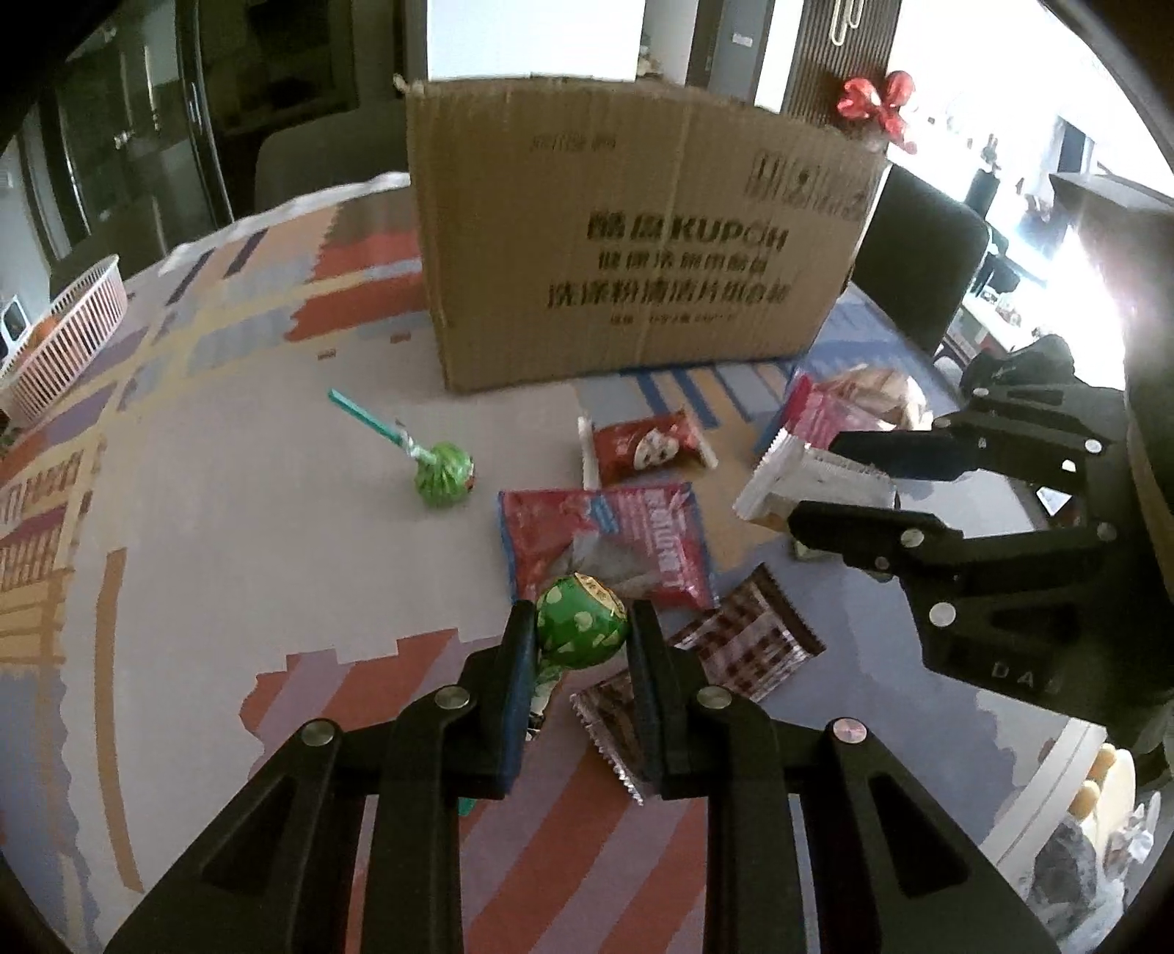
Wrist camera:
If the packet seen at (654, 525) and the green round-wrapped snack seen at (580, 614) were towed in a line straight toward the camera, would the packet seen at (654, 525) be in front?
[A] no
[B] yes
[A] no
To bring the camera into contact with one of the green round-wrapped snack or the green sweet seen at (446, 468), which needs more travel?
[A] the green round-wrapped snack
[B] the green sweet
[B] the green sweet
If the items were numbered upward starting from the bottom of the picture, which of the green round-wrapped snack or the green sweet gets the smaller number?
[A] the green sweet
[B] the green round-wrapped snack
[B] the green round-wrapped snack
